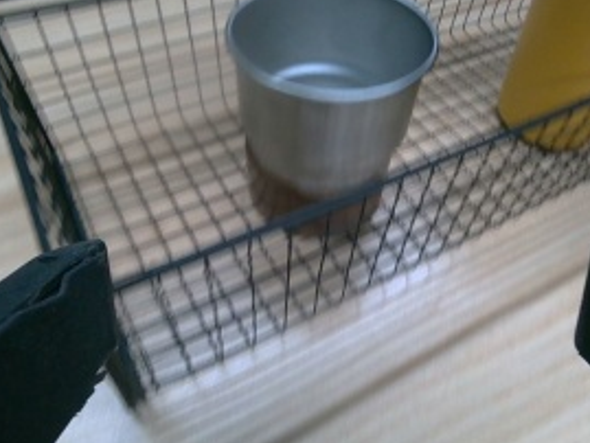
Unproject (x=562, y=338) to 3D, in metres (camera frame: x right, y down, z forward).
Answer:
(0.113, 0.050, 0.198)

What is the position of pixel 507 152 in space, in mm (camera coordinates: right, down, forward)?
(118, -38, 264)

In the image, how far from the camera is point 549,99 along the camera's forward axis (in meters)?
0.242

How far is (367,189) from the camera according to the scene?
0.448 feet

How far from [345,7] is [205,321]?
0.145 metres

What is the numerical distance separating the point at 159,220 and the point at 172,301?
44mm

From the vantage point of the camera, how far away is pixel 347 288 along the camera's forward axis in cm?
20.8

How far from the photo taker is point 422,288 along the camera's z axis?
210 mm

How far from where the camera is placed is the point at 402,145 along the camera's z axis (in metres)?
0.261

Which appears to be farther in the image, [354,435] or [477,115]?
[477,115]

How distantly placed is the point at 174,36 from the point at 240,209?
15.6cm

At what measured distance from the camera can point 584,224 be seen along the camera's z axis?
0.237 meters

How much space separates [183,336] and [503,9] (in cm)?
33.7

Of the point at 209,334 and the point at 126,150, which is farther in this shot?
the point at 126,150

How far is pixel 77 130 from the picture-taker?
10.18 inches

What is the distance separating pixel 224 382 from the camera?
18.1cm

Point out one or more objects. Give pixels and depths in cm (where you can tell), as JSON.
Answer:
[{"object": "steel cup", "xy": [332, 80], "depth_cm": 21.6}, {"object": "mesh wall", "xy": [273, 284]}]

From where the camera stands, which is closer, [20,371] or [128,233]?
[20,371]
